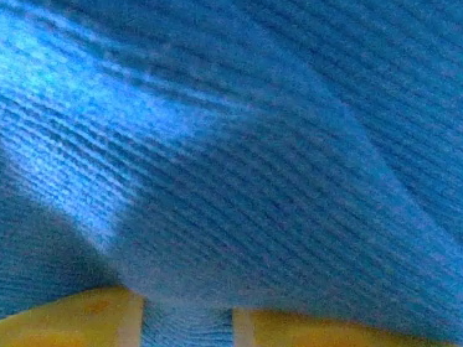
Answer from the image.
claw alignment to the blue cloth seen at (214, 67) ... 3 mm to the right, 55 mm up
